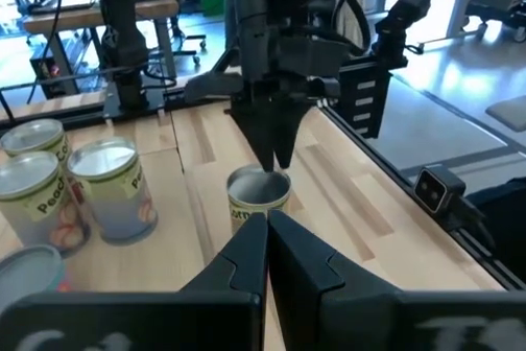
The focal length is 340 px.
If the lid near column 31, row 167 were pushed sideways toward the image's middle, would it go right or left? Right
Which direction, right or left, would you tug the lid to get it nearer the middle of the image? Right
